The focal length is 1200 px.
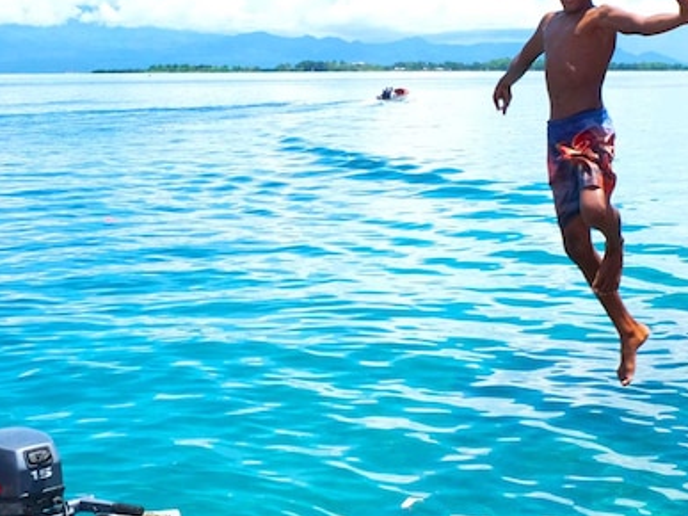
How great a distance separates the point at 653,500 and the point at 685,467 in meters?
0.73

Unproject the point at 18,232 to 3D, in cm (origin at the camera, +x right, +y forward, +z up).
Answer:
(-648, 2524, 55)

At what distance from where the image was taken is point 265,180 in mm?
35400

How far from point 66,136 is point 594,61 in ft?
173

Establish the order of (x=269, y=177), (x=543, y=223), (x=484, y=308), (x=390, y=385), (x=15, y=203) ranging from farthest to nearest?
1. (x=269, y=177)
2. (x=15, y=203)
3. (x=543, y=223)
4. (x=484, y=308)
5. (x=390, y=385)

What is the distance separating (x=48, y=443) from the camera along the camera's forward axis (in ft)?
22.7

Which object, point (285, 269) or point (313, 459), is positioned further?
point (285, 269)

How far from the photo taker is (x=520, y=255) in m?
20.8

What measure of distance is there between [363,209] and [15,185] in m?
11.4

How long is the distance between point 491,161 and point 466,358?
29.0 metres

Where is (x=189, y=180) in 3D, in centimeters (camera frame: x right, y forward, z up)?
(-442, 3544, 226)

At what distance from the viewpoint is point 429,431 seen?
11178 mm

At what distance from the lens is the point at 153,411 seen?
40.9ft

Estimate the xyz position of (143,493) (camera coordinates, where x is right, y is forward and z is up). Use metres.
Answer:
(-1.62, 10.32, -1.93)

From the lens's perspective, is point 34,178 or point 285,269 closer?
point 285,269

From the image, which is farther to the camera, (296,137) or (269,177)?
(296,137)

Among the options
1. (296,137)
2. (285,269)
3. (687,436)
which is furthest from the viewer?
(296,137)

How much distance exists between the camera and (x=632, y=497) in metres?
9.18

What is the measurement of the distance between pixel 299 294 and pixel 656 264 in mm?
5998

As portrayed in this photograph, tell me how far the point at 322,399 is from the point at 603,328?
420 cm

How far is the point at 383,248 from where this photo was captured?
22.1 meters

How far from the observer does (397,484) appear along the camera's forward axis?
9.99 m

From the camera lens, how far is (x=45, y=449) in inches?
269
